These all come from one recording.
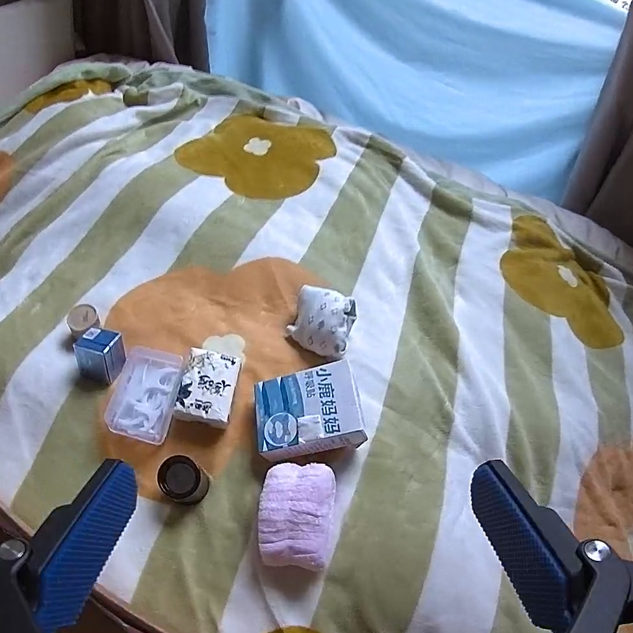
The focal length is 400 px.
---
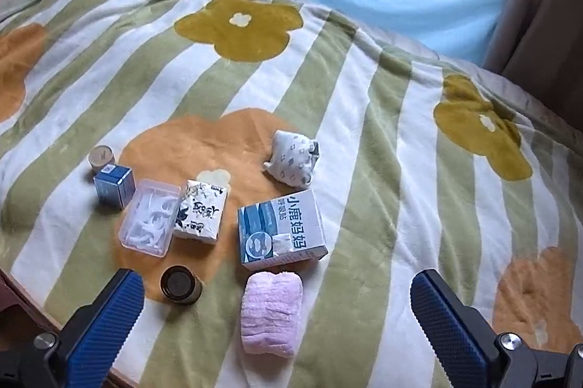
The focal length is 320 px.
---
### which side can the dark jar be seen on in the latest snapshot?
left

